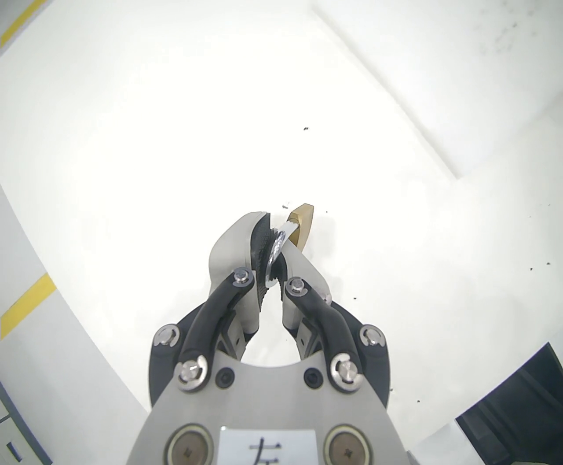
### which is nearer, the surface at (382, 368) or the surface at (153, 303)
the surface at (382, 368)

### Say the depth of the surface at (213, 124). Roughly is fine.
roughly 18 centimetres

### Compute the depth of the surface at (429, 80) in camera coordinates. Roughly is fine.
roughly 17 centimetres

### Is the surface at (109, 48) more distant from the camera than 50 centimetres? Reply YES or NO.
NO

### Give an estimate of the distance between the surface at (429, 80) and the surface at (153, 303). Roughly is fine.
roughly 31 centimetres

